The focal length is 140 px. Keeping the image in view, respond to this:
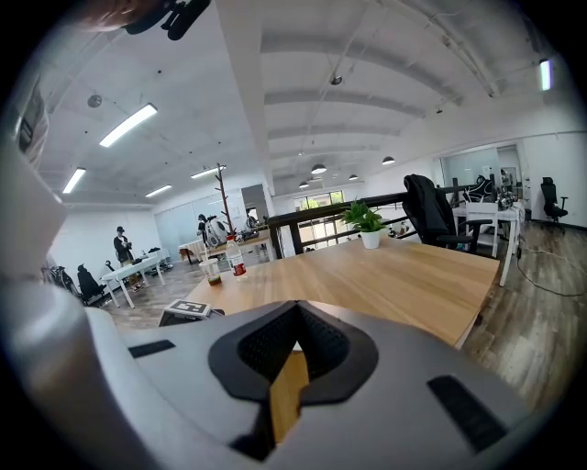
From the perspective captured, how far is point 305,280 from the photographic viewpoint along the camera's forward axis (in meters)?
0.52

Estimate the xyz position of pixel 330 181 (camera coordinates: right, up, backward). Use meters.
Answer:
(1.488, 2.371, -5.904)

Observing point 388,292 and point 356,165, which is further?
point 356,165

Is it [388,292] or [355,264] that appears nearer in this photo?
[388,292]

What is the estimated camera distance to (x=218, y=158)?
4.14 meters

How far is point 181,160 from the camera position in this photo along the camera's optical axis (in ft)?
11.27

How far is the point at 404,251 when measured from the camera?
1.825ft

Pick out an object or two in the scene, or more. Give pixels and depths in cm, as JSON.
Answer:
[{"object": "office chair", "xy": [426, 211], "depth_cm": 81.0}, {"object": "potted plant", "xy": [368, 225], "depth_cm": 63.8}]

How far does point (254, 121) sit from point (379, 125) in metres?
4.62

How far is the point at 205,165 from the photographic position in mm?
4292

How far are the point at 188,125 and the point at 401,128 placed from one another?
21.583ft

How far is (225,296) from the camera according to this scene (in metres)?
0.49

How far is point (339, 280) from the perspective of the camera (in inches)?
18.56

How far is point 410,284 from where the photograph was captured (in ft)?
1.11

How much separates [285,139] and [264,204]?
7.786 ft

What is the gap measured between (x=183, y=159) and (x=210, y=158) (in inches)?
34.96

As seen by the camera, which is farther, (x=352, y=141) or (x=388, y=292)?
(x=352, y=141)

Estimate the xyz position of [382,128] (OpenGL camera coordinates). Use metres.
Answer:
(3.008, 3.709, -3.752)
